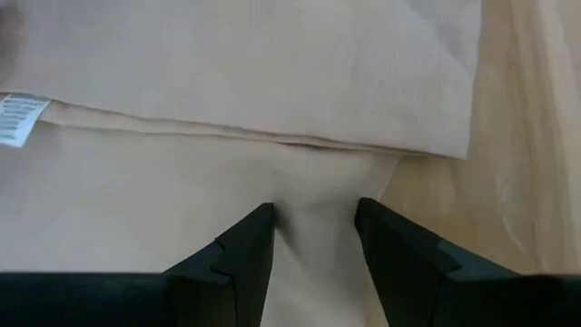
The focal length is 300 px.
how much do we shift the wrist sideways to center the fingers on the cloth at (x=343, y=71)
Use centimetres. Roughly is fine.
1 cm right
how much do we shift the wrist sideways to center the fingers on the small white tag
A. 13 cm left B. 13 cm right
A
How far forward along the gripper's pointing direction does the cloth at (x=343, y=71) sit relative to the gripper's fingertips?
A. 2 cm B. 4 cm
A
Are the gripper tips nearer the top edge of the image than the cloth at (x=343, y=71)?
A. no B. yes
A
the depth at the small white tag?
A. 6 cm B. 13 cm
B
